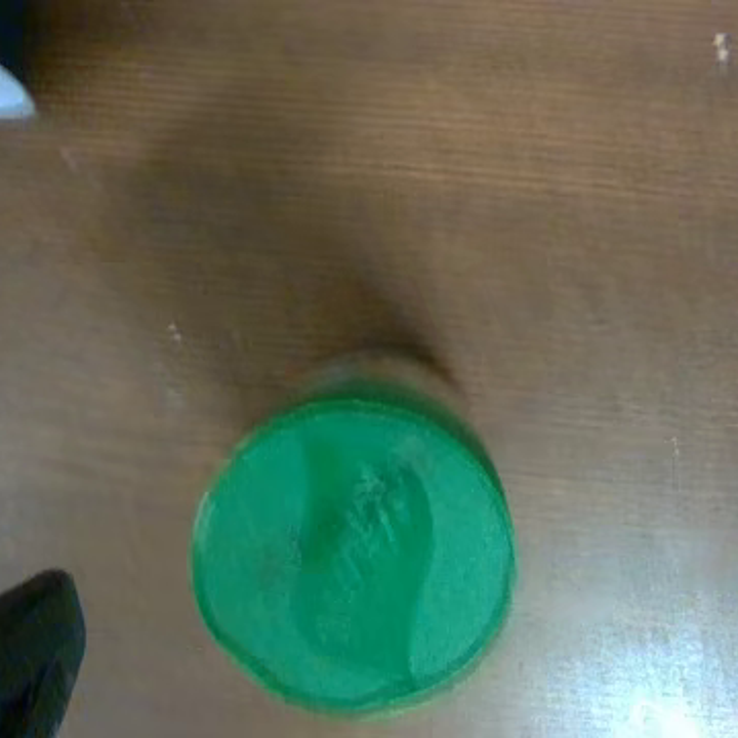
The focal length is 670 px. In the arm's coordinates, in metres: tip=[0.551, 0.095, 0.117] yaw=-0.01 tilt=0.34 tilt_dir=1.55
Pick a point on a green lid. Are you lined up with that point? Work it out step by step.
Green lid: pixel (355, 525)
Where the gripper would land: (409, 535)
Error right in the image ~ -0.011 m
Error up in the image ~ 0.002 m
Image right, in the arm's axes = (cos(yaw), sin(yaw)) = (cos(-0.01), sin(-0.01)) = (1.000, -0.010)
Image up, in the arm's axes = (-sin(yaw), cos(yaw)) = (0.010, 1.000)
Move = error right * image right + error up * image up = -0.011 * (1.000, -0.010) + 0.002 * (0.010, 1.000) = (-0.011, 0.002) m
Goal = tip + move = (0.551, 0.095) + (-0.011, 0.002) = (0.540, 0.097) m
Distance to move = sqrt((-0.011)**2 + 0.002**2) = 0.011 m
Lined up (within 0.02 m)? 0.011 < 0.02, so yes
